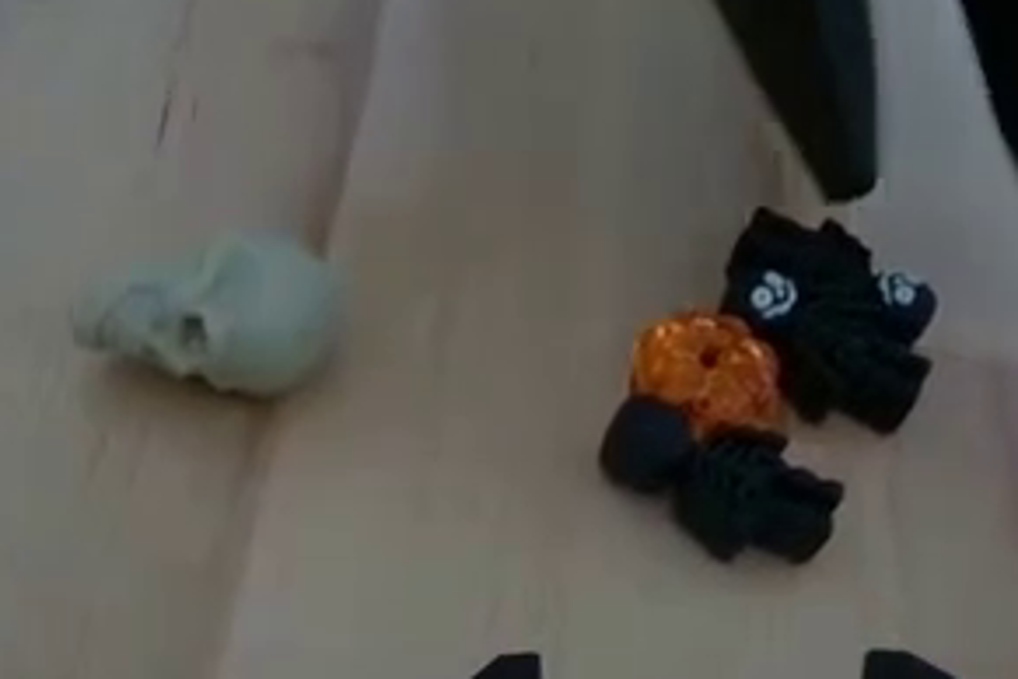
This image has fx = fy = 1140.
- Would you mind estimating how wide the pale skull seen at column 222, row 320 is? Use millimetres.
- Roughly 28 mm
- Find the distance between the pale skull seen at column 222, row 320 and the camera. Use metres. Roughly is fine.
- Roughly 0.15 m
